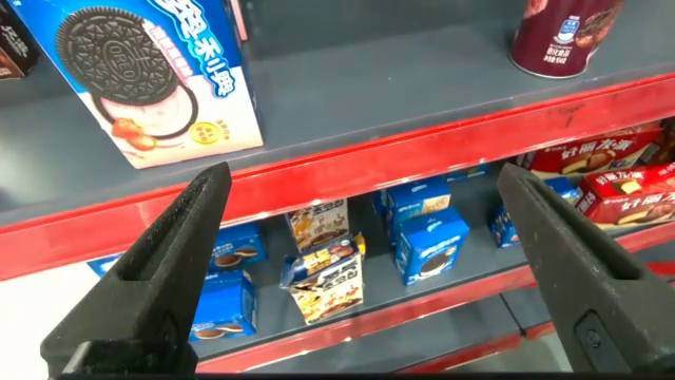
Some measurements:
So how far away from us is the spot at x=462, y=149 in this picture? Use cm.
27.4 centimeters
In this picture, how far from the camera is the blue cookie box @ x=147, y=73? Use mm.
191 millimeters
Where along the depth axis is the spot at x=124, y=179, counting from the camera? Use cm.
23.5 centimeters
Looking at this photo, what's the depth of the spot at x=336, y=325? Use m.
0.563 meters
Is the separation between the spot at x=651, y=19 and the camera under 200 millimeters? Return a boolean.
False
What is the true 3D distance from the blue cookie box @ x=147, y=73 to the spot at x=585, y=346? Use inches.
8.8 inches
